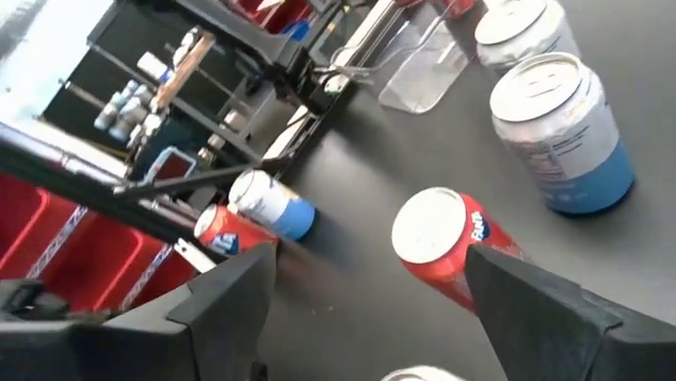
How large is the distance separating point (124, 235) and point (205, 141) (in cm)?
123.9

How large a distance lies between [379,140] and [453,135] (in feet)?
0.45

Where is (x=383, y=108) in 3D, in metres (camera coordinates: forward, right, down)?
(0.586, 0.077, -0.139)

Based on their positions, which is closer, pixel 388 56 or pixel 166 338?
pixel 166 338

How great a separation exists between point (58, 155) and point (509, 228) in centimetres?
194.5

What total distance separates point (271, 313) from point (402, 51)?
499 millimetres

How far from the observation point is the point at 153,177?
7.635ft

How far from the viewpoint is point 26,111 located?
3.54 m

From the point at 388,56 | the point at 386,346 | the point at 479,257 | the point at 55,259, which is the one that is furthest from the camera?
the point at 55,259

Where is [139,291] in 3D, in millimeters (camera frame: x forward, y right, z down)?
(1537, -896, 457)

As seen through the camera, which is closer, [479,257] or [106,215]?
[479,257]

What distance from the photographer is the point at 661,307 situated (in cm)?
22.0

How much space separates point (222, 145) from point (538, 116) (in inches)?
109.18

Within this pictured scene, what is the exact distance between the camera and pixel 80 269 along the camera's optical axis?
5.068 feet

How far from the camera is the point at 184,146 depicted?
2.47 m

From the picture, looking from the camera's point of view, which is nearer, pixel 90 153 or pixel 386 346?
pixel 386 346

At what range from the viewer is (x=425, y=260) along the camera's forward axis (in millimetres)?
217

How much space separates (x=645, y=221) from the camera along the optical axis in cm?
24.9

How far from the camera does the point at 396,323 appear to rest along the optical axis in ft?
1.14

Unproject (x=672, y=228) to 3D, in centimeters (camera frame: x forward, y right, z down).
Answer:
(23.7, 23.1, 2.7)

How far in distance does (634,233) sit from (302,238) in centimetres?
41.1

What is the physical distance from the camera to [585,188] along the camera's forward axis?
0.814ft

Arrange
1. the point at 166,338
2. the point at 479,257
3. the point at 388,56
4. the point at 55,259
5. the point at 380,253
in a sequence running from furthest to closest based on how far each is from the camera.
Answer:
1. the point at 55,259
2. the point at 388,56
3. the point at 380,253
4. the point at 479,257
5. the point at 166,338
